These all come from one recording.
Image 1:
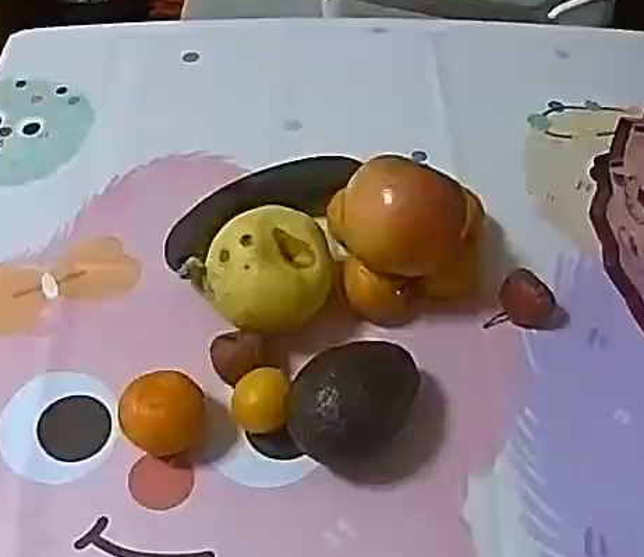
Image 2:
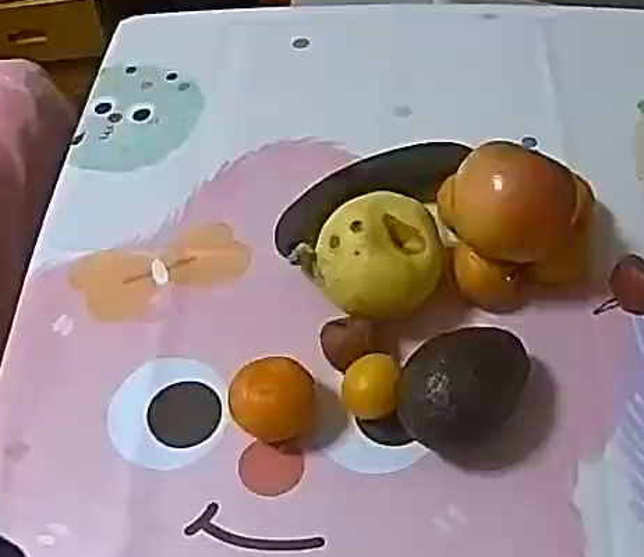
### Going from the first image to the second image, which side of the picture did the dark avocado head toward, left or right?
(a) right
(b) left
a

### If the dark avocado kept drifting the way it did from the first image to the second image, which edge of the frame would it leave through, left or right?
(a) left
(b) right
b

